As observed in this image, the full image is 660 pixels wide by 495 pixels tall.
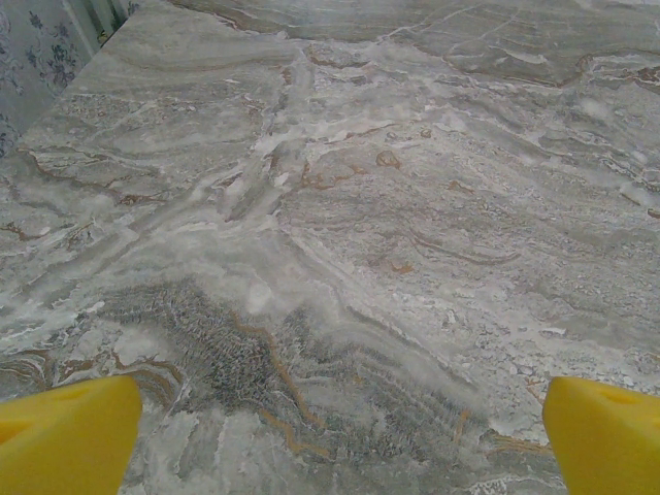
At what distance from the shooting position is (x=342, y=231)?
0.658 ft

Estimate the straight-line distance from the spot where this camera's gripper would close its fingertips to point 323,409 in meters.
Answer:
0.061

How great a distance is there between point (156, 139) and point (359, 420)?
207 millimetres

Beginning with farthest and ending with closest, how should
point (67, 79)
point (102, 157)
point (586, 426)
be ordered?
1. point (67, 79)
2. point (102, 157)
3. point (586, 426)

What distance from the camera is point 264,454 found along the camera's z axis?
14.1 cm

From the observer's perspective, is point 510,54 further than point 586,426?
Yes

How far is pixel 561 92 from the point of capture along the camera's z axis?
26.6cm

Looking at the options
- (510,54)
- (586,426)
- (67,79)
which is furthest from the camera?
(67,79)

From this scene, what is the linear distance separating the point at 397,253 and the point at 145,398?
0.122 m

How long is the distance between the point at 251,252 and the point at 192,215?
0.043 meters

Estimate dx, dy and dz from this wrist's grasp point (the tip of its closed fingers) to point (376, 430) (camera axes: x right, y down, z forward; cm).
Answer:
(1.4, 3.0, 5.1)

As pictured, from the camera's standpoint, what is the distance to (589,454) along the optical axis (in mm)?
77

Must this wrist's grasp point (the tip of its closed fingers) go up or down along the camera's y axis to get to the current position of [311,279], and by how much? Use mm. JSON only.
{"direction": "up", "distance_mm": 21}

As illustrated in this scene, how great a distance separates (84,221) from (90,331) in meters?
0.069

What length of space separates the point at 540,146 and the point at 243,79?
203 millimetres

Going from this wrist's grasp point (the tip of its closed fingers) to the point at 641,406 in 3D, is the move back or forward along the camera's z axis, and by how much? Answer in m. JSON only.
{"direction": "back", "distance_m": 0.020}

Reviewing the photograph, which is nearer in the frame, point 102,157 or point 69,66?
point 102,157

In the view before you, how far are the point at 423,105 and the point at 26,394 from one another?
256mm

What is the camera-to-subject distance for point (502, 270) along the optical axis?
18.3 cm

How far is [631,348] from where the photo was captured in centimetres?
15.9

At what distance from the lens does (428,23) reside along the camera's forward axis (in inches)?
13.12

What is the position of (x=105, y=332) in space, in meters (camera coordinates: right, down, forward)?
(-0.098, 0.036, 0.172)

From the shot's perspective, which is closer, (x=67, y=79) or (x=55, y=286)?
(x=55, y=286)

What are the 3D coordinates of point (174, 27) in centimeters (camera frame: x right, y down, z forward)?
(-13.9, -19.2, 34.7)

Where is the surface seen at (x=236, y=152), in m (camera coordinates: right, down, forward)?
(-0.059, -0.057, 0.241)

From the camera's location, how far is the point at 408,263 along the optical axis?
18.7 centimetres

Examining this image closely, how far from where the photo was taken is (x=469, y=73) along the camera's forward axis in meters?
0.284
